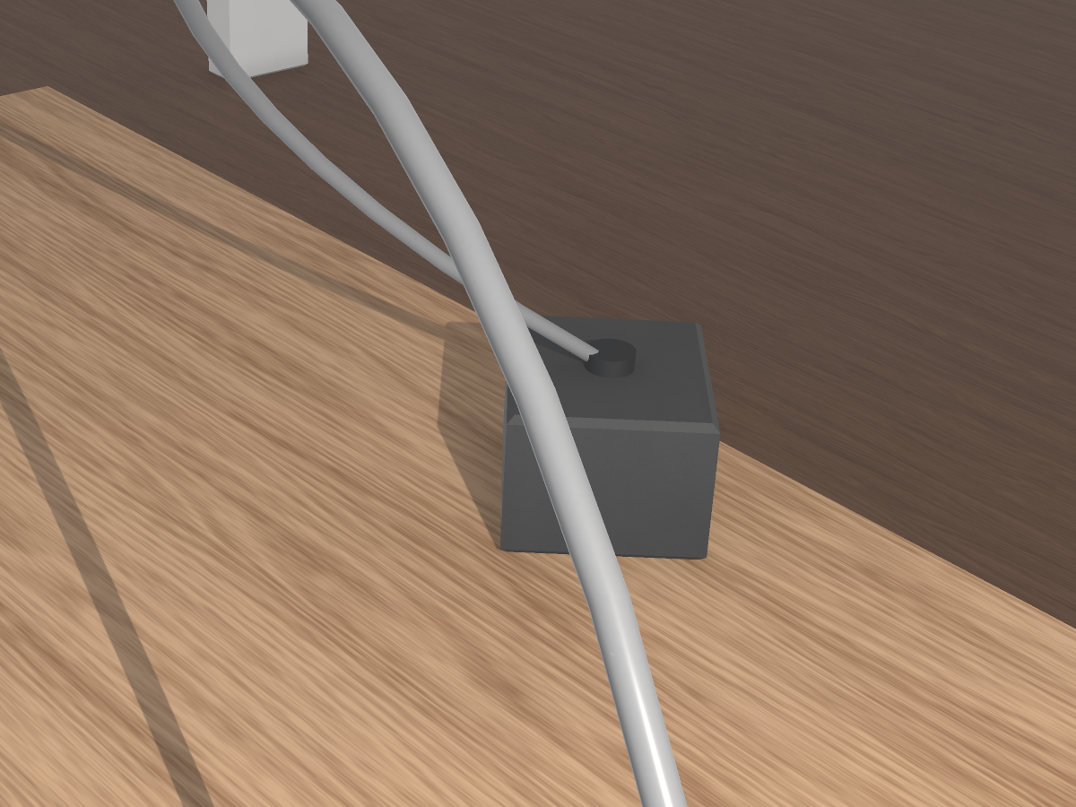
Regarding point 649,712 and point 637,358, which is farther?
point 637,358

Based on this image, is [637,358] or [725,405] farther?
[725,405]

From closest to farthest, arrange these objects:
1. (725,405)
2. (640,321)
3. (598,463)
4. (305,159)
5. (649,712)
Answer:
(649,712), (305,159), (598,463), (640,321), (725,405)

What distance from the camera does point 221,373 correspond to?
0.61 metres

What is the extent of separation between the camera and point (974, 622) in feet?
1.66

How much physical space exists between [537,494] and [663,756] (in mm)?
320

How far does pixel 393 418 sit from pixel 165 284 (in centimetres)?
12.1

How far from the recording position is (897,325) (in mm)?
2407

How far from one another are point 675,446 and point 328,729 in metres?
0.12

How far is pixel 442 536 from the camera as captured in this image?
0.53 metres

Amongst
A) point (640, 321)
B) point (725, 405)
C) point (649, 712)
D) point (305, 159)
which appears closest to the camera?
point (649, 712)

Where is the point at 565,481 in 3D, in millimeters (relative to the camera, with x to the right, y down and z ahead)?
(3, 8, 201)

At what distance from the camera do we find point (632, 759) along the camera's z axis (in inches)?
7.68

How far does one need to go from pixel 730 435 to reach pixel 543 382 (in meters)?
1.94

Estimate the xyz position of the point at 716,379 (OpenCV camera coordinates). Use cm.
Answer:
(20.9, -2.8, 225.3)

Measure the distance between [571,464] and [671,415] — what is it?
0.31 meters

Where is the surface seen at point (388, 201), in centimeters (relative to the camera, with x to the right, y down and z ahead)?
(-20.7, -28.0, 267.6)

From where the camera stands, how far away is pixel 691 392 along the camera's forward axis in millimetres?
521

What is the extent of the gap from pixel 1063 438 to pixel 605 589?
6.750 feet

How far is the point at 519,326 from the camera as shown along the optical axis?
0.21 metres

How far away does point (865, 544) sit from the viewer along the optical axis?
538 millimetres

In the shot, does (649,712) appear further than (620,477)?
No

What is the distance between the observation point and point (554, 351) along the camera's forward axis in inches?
21.21
